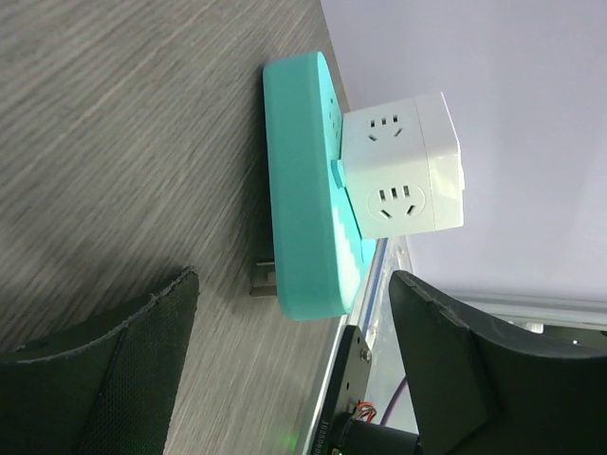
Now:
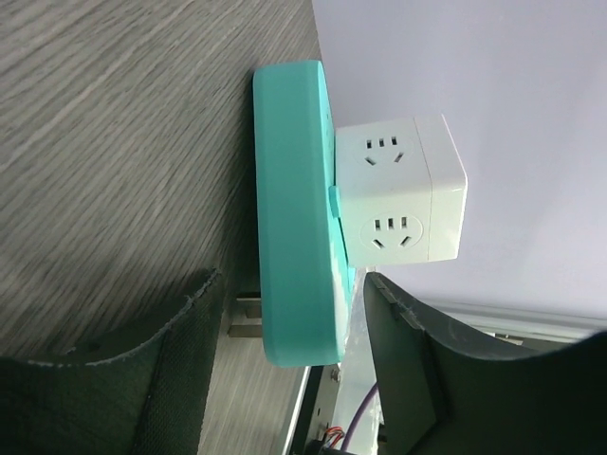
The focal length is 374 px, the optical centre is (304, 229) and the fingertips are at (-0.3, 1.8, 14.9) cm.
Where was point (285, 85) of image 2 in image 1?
[290, 76]
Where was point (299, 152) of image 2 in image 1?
[304, 131]
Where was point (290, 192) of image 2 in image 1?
[297, 166]
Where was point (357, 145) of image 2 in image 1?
[362, 125]
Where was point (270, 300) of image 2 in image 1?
[283, 265]
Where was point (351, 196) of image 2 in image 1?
[355, 169]
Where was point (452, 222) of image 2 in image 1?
[452, 188]
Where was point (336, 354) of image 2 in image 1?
[341, 305]
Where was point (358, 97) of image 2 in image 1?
[377, 89]
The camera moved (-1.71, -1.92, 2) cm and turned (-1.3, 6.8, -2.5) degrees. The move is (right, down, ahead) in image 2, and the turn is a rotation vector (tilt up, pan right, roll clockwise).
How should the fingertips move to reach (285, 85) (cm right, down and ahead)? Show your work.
In image 1: (290, 76)
Lens distortion: small
Corrected for the turn = (290, 76) rotated by (1.3, -6.8, 2.5) degrees = (252, 63)
Shift in x = 252 - 285 = -33 px
Pixels from centre = 252 - 304 = -52 px
Depth = (focal length * move right - pixels from centre * move ahead) / shift = (374 * (-1.71) - (-52) * 2) / (-33) = (-639.54 - (-104)) / (-33) = -535.54 / (-33) = 16.2 cm
Right of the camera = (x - centre x) * depth / focal length = (285 - 304) * 16.2 / 374 = -0.8 cm
Down from the camera = (y - centre y) * depth / focal length = (85 - 229) * 16.2 / 374 = -6.2 cm
From the fingertips = (right, down, depth) - fingertips = (-0.8, -6.2, 16.2) - (-0.3, 1.8, 14.9) = (-0.5, -8.0, 1.3) cm
Between the fingers? no
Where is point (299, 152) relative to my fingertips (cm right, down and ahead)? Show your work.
In image 1: (304, 131)
Lens distortion: small
Corrected for the turn = (304, 131) rotated by (1.3, -6.8, 2.5) degrees = (264, 120)
Shift in x = 264 - 299 = -35 px
Pixels from centre = 264 - 304 = -40 px
Depth = (focal length * move right - pixels from centre * move ahead) / shift = (374 * (-1.71) - (-40) * 2) / (-35) = (-639.54 - (-80)) / (-35) = -559.54 / (-35) = 16.0 cm
Right of the camera = (x - centre x) * depth / focal length = (299 - 304) * 16.0 / 374 = -0.2 cm
Down from the camera = (y - centre y) * depth / focal length = (152 - 229) * 16.0 / 374 = -3.3 cm
From the fingertips = (right, down, depth) - fingertips = (-0.2, -3.3, 16.0) - (-0.3, 1.8, 14.9) = (0.1, -5.1, 1.1) cm
Between the fingers? no
